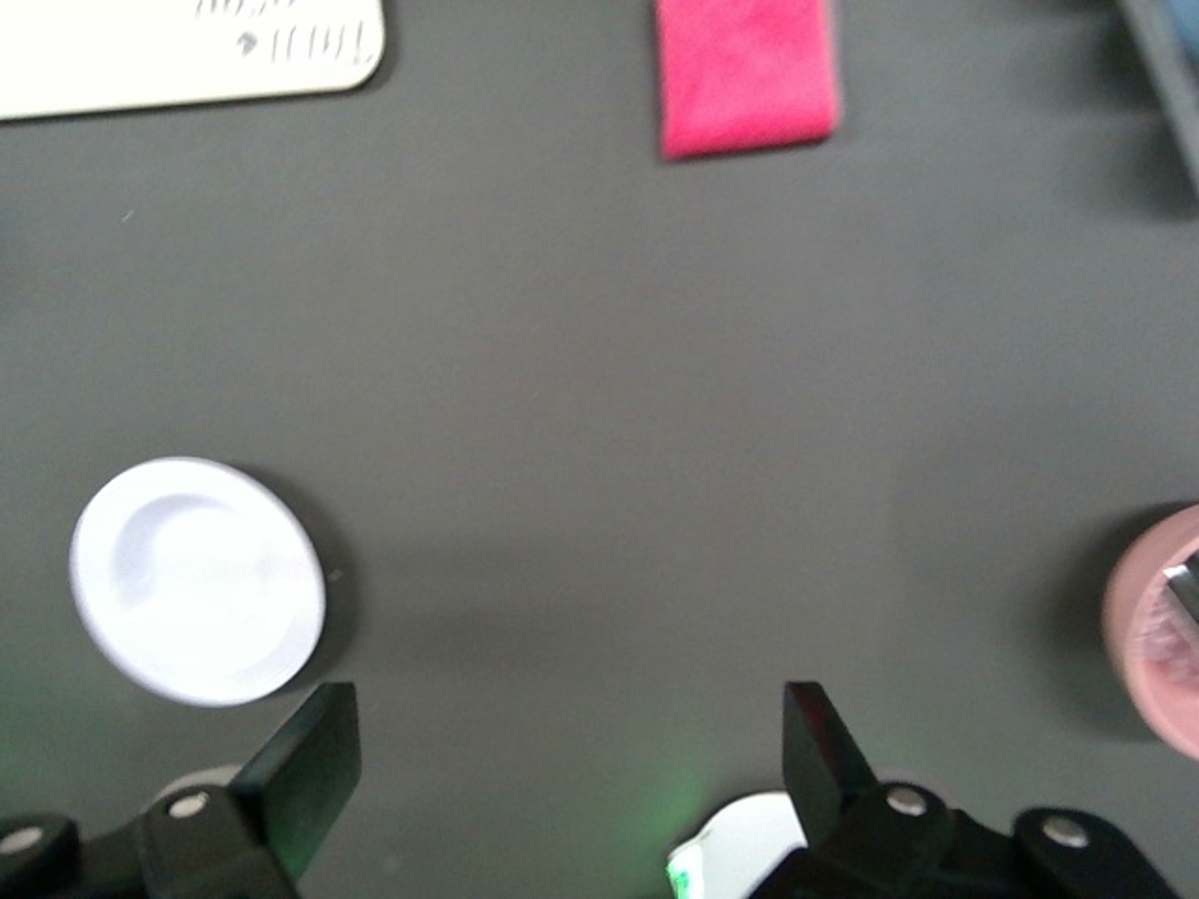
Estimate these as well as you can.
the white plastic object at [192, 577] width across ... 0.219 m
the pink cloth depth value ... 0.487 m
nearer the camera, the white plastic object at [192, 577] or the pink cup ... the pink cup
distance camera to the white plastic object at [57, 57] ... 0.546 m
